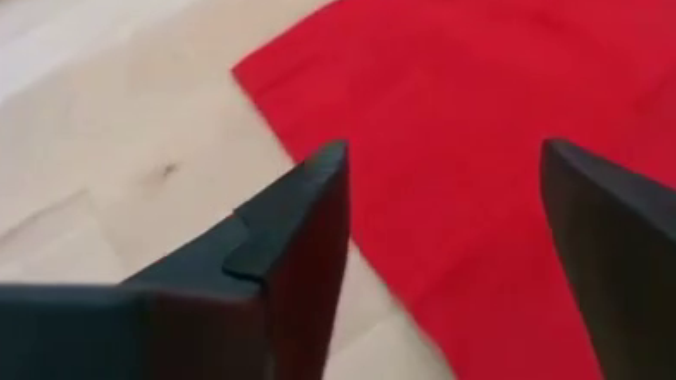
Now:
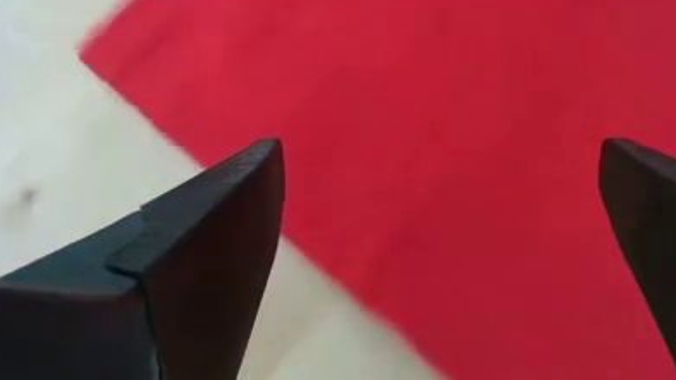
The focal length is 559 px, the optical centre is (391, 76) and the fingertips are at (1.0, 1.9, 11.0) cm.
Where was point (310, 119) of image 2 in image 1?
[398, 150]
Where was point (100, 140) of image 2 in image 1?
[233, 137]
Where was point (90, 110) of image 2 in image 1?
[230, 114]
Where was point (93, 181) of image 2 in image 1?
[220, 168]
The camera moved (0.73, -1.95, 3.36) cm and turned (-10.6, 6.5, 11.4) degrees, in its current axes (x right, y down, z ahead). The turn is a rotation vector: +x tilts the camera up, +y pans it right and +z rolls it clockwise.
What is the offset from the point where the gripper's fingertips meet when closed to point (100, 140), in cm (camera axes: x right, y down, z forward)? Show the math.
In image 1: (233, 137)
Lens distortion: small
With the camera's turn undone = (233, 137) rotated by (10.6, -6.5, -11.4) degrees = (169, 72)
Parallax in x = 169 − 100 = 69 px
Pixels from centre = 169 − 391 = -222 px
Depth = (focal length × move right − pixels from centre × move ahead) / parallax = (559 × 0.73 − (-222) × 3.36) / 69 = (408.07 − (-745.92)) / 69 = 1153.99 / 69 = 16.7 cm
Right of the camera = (x − centre x) × depth / focal length = (100 − 391) × 16.7 / 559 = -8.7 cm
Down from the camera = (y − centre y) × depth / focal length = (140 − 76) × 16.7 / 559 = 1.9 cm
From the fingertips = (right, down, depth) − fingertips = (-8.7, 1.9, 16.7) − (1.0, 1.9, 11.0) = (-9.7, 0.0, 5.7) cm
Between the fingers? no
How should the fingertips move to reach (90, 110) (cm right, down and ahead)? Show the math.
In image 1: (230, 114)
Lens distortion: small
With the camera's turn undone = (230, 114) rotated by (10.6, -6.5, -11.4) degrees = (160, 49)
Parallax in x = 160 − 90 = 70 px
Pixels from centre = 160 − 391 = -231 px
Depth = (focal length × move right − pixels from centre × move ahead) / parallax = (559 × 0.73 − (-231) × 3.36) / 70 = (408.07 − (-776.16)) / 70 = 1184.23 / 70 = 16.9 cm
Right of the camera = (x − centre x) × depth / focal length = (90 − 391) × 16.9 / 559 = -9.1 cm
Down from the camera = (y − centre y) × depth / focal length = (110 − 76) × 16.9 / 559 = 1.0 cm
From the fingertips = (right, down, depth) − fingertips = (-9.1, 1.0, 16.9) − (1.0, 1.9, 11.0) = (-10.1, -0.9, 5.9) cm
Between the fingers? no
